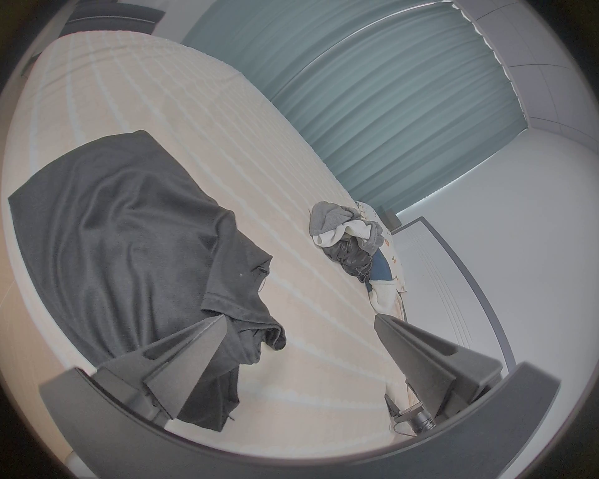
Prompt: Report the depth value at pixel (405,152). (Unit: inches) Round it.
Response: Approximately 49 in.

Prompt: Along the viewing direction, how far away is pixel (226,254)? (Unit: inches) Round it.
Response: It's about 7 in away.

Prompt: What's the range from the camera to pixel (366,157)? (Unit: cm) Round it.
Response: Maybe 138 cm.

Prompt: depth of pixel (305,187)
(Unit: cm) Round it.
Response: Around 56 cm.

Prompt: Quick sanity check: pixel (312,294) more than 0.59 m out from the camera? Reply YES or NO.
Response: NO

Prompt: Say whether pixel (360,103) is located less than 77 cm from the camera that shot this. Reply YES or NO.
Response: NO

